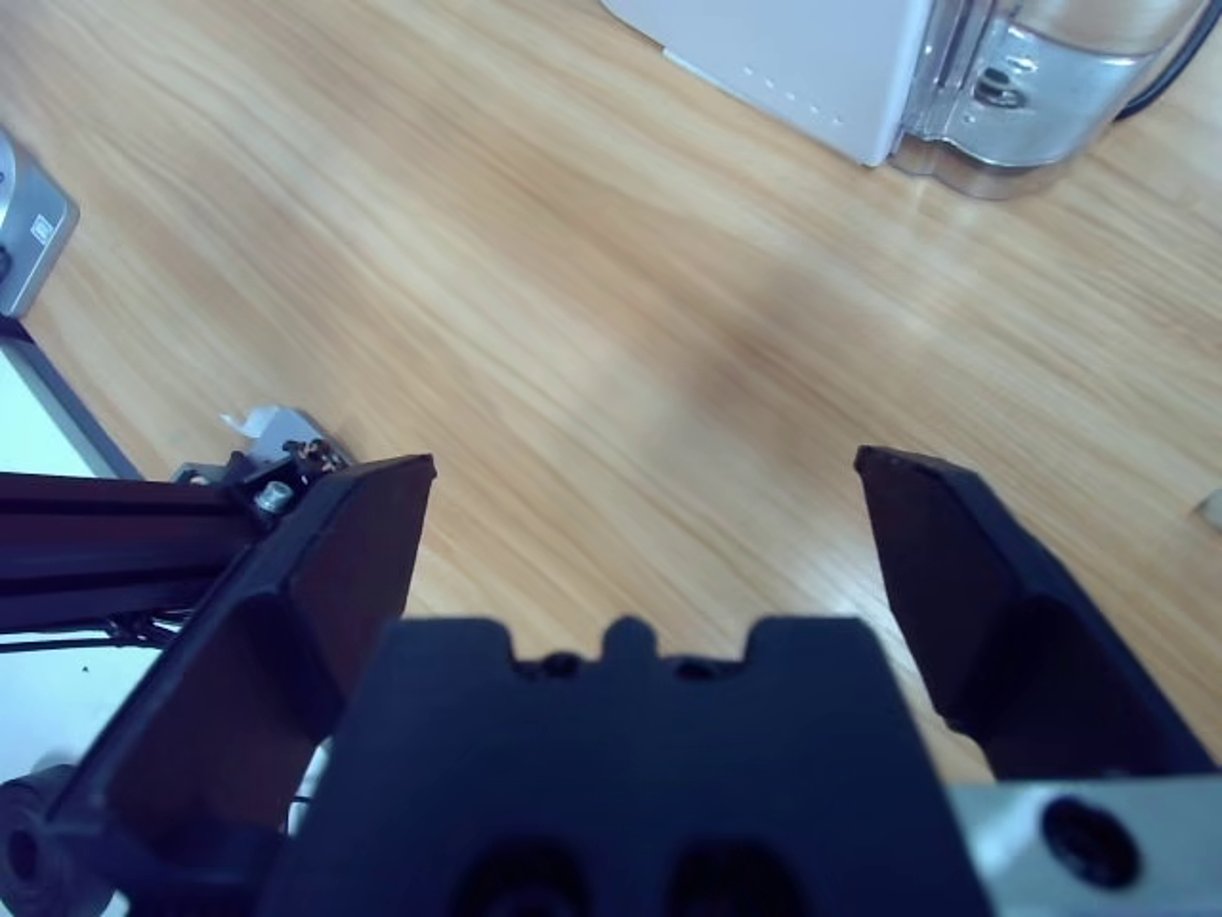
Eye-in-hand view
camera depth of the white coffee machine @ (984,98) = 20.2 centimeters
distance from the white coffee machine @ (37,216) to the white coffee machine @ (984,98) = 58.8 centimeters
